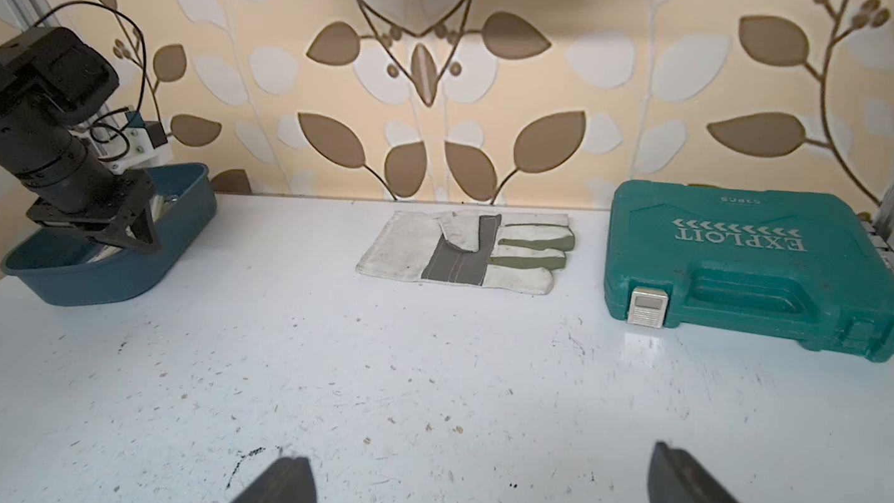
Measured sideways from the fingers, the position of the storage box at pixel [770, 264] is 27.4 cm to the right.
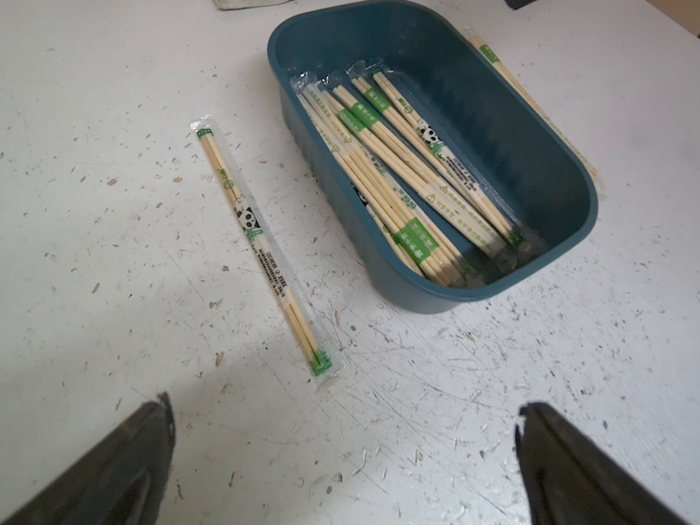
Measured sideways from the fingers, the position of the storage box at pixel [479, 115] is 11.2 cm to the right.
